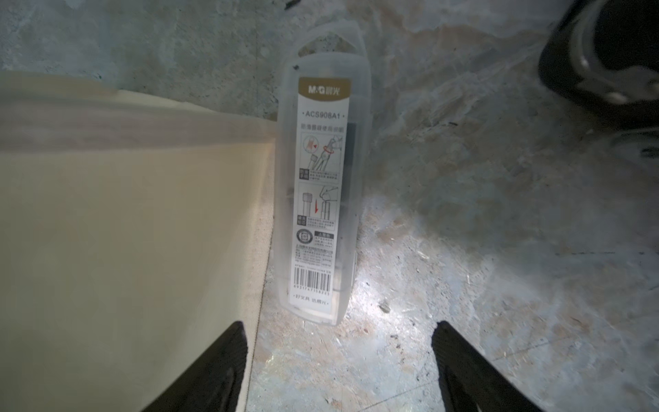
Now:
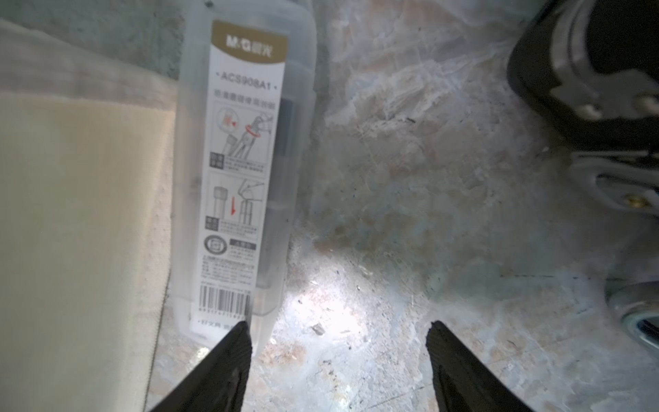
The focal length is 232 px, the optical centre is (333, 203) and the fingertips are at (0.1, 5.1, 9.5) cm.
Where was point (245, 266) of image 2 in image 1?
[326, 252]
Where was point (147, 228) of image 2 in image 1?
[253, 229]
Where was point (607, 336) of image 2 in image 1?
out of view
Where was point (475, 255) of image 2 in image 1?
[527, 236]
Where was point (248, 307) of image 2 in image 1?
[329, 284]
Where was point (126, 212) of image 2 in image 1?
[243, 217]
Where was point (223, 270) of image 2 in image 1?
[311, 255]
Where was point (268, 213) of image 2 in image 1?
[341, 209]
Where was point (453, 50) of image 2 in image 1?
[487, 60]
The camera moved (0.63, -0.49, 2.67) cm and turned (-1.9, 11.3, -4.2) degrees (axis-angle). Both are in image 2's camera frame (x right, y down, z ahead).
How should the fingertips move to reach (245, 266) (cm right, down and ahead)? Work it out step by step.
Match in image 1: (326, 252)
Lens distortion: small
Without the rotation = (326, 252) rotated by (1.9, -11.3, 4.2) degrees = (276, 243)
Disparity in x = 276 - 245 = 31 px
Pixels from centre = 276 - 333 = -57 px
Depth = (focal length * move right - pixels from centre * move ahead) / disparity = (232 * 0.63 - (-57) * 2.67) / 31 = (146.16 - (-152.19)) / 31 = 298.35 / 31 = 9.6 cm
Right of the camera ~ -3.7 cm
Down from the camera ~ 2.4 cm
From the fingertips = (right, down, depth) - fingertips = (-3.7, 2.4, 9.6) - (0.1, 5.1, 9.5) = (-3.8, -2.7, 0.1) cm
Would closing now pinch that exact spot? no
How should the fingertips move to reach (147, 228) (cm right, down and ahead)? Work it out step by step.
Match in image 1: (253, 229)
Lens distortion: small
Without the rotation = (253, 229) rotated by (1.9, -11.3, 4.2) degrees = (196, 215)
Disparity in x = 196 - 147 = 49 px
Pixels from centre = 196 - 333 = -137 px
Depth = (focal length * move right - pixels from centre * move ahead) / disparity = (232 * 0.63 - (-137) * 2.67) / 49 = (146.16 - (-365.79)) / 49 = 511.95 / 49 = 10.4 cm
Right of the camera = (x - centre x) * depth / focal length = (147 - 333) * 10.4 / 232 = -8.3 cm
Down from the camera = (y - centre y) * depth / focal length = (228 - 203) * 10.4 / 232 = 1.1 cm
From the fingertips = (right, down, depth) - fingertips = (-8.3, 1.1, 10.4) - (0.1, 5.1, 9.5) = (-8.4, -4.0, 0.9) cm
Would closing now pinch that exact spot? no
